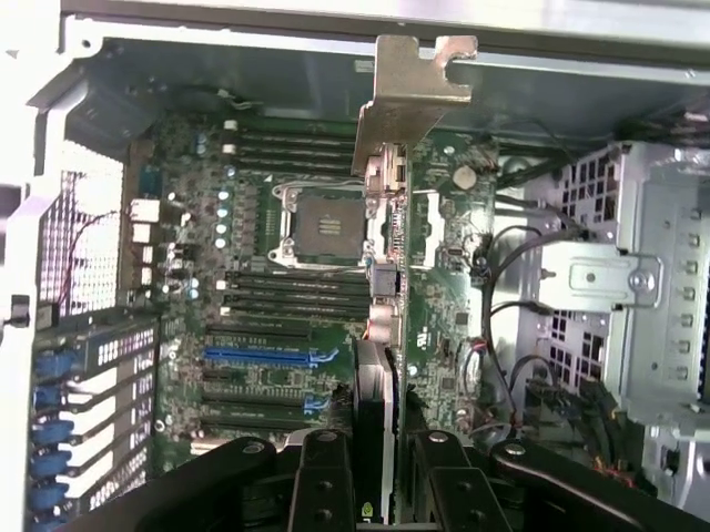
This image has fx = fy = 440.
Which is nearer to the camera, would you say: the silver bracket at <588, 277> or the motherboard at <257, 270>? Answer in a sentence. Between the motherboard at <257, 270> and the silver bracket at <588, 277>, the nearer to the camera turns out to be the silver bracket.
How long is the silver bracket at <588, 277>, in millimetres? Answer in a sentence. Taking its longest dimension, the silver bracket at <588, 277> measures about 86 mm.
In the real world, how wide is the silver bracket at <588, 277>, in millimetres? Answer in a sentence. A gripper closing on the silver bracket at <588, 277> needs an opening of about 48 mm.
